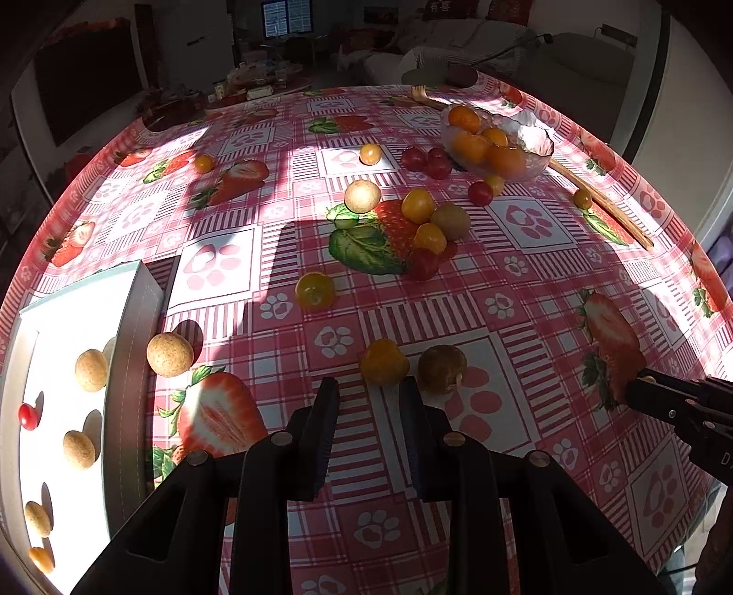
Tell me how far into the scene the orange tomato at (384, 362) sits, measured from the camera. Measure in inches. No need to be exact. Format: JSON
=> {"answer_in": 5}
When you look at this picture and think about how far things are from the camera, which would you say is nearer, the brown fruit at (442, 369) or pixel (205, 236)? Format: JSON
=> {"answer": "brown fruit at (442, 369)"}
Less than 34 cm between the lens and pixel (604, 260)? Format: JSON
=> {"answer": true}
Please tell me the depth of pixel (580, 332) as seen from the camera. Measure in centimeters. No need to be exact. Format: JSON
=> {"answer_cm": 14}
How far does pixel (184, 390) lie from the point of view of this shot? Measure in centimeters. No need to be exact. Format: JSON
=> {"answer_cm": 12}
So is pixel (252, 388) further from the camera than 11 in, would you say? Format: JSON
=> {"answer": false}
